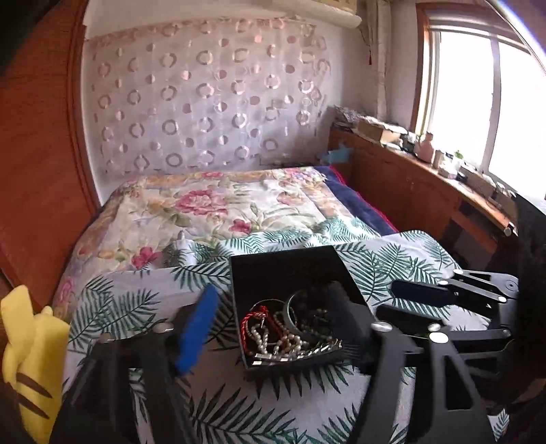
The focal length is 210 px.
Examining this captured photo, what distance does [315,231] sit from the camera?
0.82 meters

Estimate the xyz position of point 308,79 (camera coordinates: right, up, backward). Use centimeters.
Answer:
(34.0, 145.6, -158.4)

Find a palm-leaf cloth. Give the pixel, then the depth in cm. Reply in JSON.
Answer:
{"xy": [143, 307], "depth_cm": 22.0}

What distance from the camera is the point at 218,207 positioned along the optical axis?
95.5 cm

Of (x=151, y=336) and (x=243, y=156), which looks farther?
(x=243, y=156)

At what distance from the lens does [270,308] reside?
230 mm

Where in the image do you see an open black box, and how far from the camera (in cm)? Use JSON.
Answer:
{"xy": [283, 270], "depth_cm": 24.6}

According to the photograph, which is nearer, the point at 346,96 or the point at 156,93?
the point at 156,93

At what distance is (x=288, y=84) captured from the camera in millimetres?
1585

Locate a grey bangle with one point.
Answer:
(292, 321)

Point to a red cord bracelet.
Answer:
[244, 328]

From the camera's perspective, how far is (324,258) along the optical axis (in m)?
0.25

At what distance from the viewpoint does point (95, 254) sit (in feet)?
1.82

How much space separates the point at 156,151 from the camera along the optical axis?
63.30 inches

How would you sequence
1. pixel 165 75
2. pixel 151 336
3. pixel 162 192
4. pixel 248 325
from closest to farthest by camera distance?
pixel 151 336
pixel 248 325
pixel 162 192
pixel 165 75

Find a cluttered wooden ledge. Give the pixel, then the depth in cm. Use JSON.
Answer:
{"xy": [427, 165], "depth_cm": 115.0}

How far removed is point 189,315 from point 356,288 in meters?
0.17

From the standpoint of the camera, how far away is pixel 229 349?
0.643ft

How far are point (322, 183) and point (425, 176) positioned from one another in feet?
2.36

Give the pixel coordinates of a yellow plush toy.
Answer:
(27, 348)

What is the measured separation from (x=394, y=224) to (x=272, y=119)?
1421 millimetres

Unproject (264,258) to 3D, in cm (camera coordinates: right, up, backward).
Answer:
(-0.9, -2.8, -23.4)

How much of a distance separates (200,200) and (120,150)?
4.229 ft
